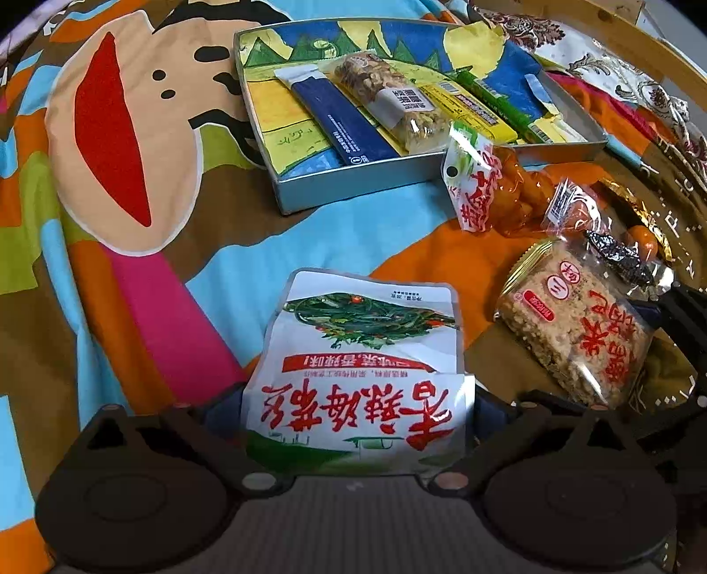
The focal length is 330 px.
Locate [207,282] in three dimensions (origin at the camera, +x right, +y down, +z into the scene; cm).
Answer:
(-8.1, -1.3, 16.6)

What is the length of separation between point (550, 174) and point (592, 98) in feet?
0.626

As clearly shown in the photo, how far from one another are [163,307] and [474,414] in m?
0.161

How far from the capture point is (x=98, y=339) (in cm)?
11.6

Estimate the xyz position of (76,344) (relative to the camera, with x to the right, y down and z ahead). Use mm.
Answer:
(-118, 16, 100)

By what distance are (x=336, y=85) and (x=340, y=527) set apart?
32.8 cm

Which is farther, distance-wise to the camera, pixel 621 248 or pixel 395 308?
pixel 621 248

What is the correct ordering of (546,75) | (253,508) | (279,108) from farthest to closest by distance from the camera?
(546,75)
(279,108)
(253,508)

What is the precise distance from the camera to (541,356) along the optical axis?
6.22 inches

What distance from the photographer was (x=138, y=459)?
0.190 feet

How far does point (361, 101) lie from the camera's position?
0.246 meters

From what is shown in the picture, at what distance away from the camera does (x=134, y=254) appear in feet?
0.552

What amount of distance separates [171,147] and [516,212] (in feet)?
0.847

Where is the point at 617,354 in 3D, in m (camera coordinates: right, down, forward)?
(0.150, 0.027, 0.143)

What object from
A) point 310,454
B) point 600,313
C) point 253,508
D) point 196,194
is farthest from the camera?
point 196,194

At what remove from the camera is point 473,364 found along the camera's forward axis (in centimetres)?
16.5

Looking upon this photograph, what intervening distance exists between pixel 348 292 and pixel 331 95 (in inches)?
7.71

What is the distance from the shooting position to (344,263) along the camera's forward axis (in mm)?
194

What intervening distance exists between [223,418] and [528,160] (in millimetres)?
290

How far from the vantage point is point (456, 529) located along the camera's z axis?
1.82 inches

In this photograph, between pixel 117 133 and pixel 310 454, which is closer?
pixel 310 454

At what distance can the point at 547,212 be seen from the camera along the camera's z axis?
0.667ft

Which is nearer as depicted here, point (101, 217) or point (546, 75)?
point (101, 217)
